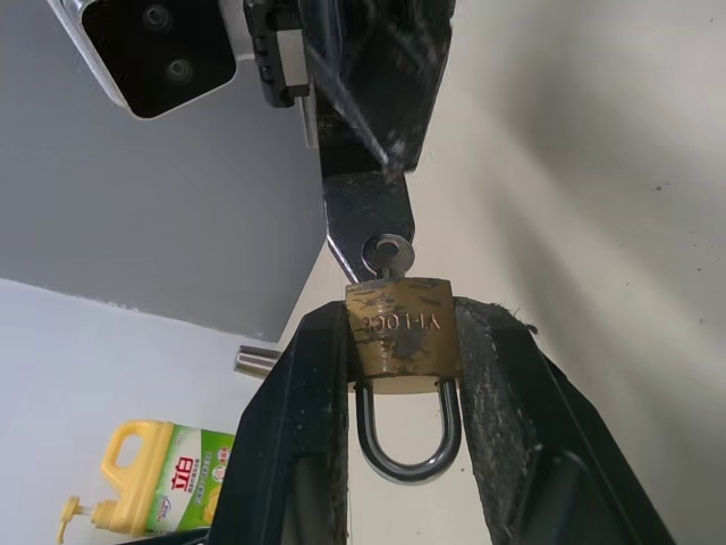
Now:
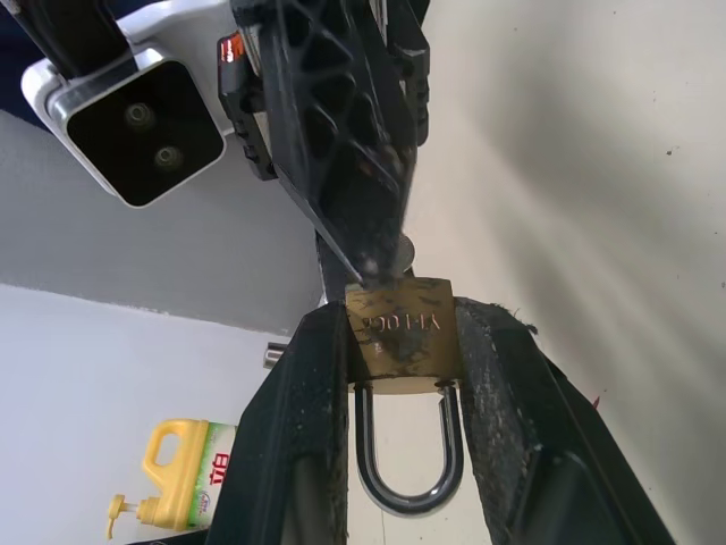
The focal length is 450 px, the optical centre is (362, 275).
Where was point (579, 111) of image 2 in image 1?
[578, 107]
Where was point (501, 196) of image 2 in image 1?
[495, 193]
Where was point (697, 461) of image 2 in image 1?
[700, 447]
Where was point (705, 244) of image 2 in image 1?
[709, 229]
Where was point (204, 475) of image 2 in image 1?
[166, 479]
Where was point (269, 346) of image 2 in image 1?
[241, 349]
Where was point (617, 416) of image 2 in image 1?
[614, 405]
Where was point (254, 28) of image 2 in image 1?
out of view
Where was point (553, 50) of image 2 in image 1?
[552, 51]
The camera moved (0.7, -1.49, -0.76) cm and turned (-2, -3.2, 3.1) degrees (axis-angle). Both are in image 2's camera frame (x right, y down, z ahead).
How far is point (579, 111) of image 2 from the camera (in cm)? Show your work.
In image 1: (578, 107)
Lens distortion: small
Without the rotation = (578, 107) rotated by (2, 3.2, -3.1) degrees = (603, 71)
Parallax in y = 71 - 111 = -40 px
Pixels from centre = 71 - 275 = -204 px
Depth = (focal length × move down - pixels from centre × move ahead) / parallax = (450 × (-1.49) - (-204) × (-0.76)) / (-40) = (-670.5 - 155.04) / (-40) = -825.54 / (-40) = 20.6 cm
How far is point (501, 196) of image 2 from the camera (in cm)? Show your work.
In image 1: (495, 193)
Lens distortion: small
Without the rotation = (495, 193) rotated by (2, 3.2, -3.1) degrees = (519, 167)
Parallax in y = 167 - 196 = -29 px
Pixels from centre = 167 - 275 = -108 px
Depth = (focal length × move down - pixels from centre × move ahead) / parallax = (450 × (-1.49) - (-108) × (-0.76)) / (-29) = (-670.5 - 82.08) / (-29) = -752.58 / (-29) = 26.0 cm
